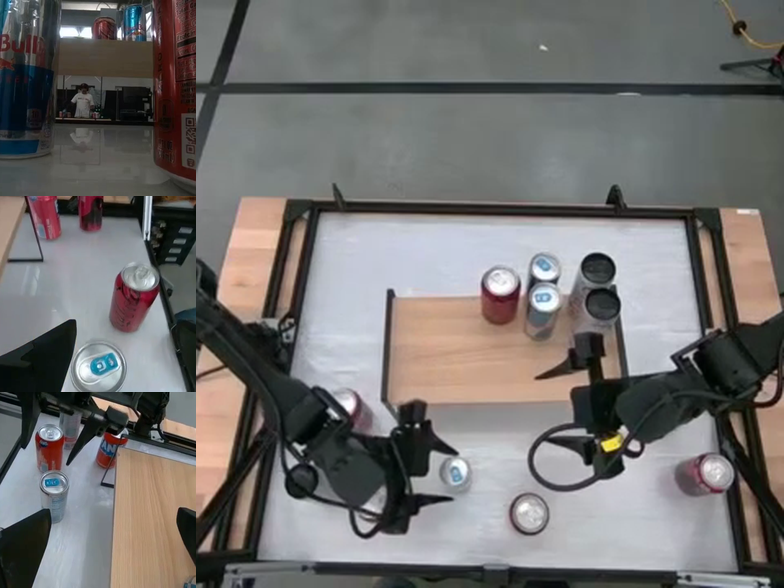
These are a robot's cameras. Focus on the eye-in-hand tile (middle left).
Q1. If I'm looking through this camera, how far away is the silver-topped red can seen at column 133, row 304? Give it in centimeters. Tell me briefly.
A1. The depth is 24.3 cm.

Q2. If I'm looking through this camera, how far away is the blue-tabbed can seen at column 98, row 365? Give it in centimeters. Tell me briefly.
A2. The depth is 15.5 cm.

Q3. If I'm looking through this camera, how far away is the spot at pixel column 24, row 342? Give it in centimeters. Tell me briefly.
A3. The depth is 30.4 cm.

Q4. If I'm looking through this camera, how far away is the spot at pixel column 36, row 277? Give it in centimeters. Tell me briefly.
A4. The depth is 39.3 cm.

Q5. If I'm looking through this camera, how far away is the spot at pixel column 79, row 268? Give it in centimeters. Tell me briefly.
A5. The depth is 41.8 cm.

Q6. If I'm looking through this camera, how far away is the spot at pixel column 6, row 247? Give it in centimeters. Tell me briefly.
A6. The depth is 22.9 cm.

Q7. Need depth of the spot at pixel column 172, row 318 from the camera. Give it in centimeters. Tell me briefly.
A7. Around 34.5 cm.

